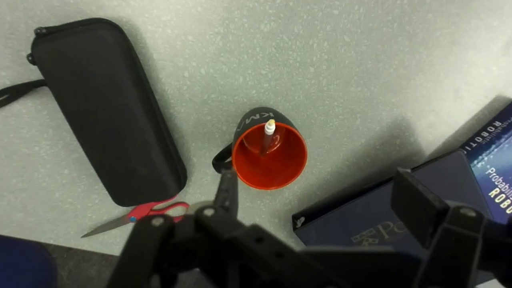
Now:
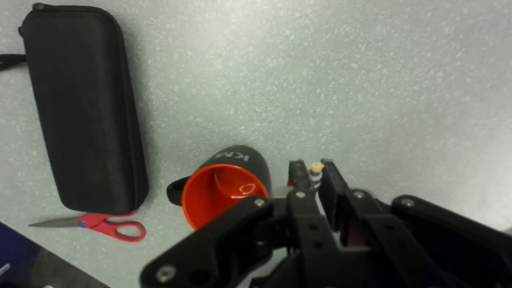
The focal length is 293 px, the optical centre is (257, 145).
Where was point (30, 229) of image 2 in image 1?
[83, 241]
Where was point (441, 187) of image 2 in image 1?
[423, 94]
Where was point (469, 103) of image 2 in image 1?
[432, 18]
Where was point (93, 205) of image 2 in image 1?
[146, 196]
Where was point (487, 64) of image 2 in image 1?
out of view
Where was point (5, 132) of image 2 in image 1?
[31, 160]
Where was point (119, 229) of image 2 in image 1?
[166, 212]
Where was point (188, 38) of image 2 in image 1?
[185, 24]
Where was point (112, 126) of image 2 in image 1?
[147, 122]
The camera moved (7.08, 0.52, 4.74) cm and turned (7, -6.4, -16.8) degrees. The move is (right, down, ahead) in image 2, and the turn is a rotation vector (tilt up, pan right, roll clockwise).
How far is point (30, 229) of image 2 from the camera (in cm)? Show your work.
Match in image 1: (83, 241)
Lens distortion: small
With the camera's turn undone = (83, 241) rotated by (-7, 6.4, 16.8) degrees = (95, 225)
Parallax in x = 95 − 30 = 65 px
Pixels from centre = 95 − 257 = -162 px
Depth = (focal length × move right − pixels from centre × move ahead) ÷ parallax = (293 × 7.08 − (-162) × 4.74) ÷ 65 = (2074.44 − (-767.88)) ÷ 65 = 2842.32 ÷ 65 = 43.7 cm
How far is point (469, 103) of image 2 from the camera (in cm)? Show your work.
Match in image 1: (432, 18)
Lens distortion: small
With the camera's turn undone = (432, 18) rotated by (-7, 6.4, 16.8) degrees = (499, 112)
Parallax in x = 499 − 469 = 30 px
Pixels from centre = 499 − 257 = 242 px
Depth = (focal length × move right − pixels from centre × move ahead) ÷ parallax = (293 × 7.08 − 242 × 4.74) ÷ 30 = (2074.44 − 1147.08) ÷ 30 = 927.36 ÷ 30 = 30.9 cm
